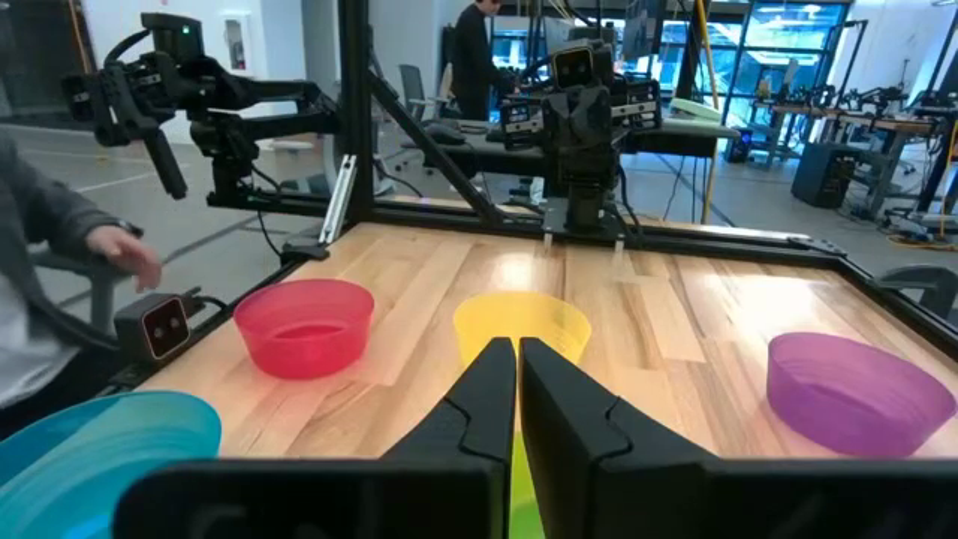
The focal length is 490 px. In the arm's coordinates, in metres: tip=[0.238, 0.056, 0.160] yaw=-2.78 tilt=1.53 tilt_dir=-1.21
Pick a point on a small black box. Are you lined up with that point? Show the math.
Small black box: at (162, 321)
Where the gripper would land, going straight down: below the picture
Error right in the picture ≈ -0.263 m
Error up in the picture ≈ 0.257 m
Picture right, in the arm's axes = (cos(yaw), sin(yaw)) = (cos(-2.78), sin(-2.78)) = (-0.935, -0.354)
Picture up, in the arm's axes = (-sin(yaw), cos(yaw)) = (0.354, -0.935)
Move = error right × picture right + error up × picture up = -0.263 × (-0.935, -0.354) + 0.257 × (0.354, -0.935) = (0.337, -0.147) m
Target = tip + move = (0.238, 0.056) + (0.337, -0.147) = (0.575, -0.091) m
Distance to move = √(0.337² + (-0.147)²) = 0.368 m
Lined up (within 0.02 m)? 0.368 ≥ 0.02, so no
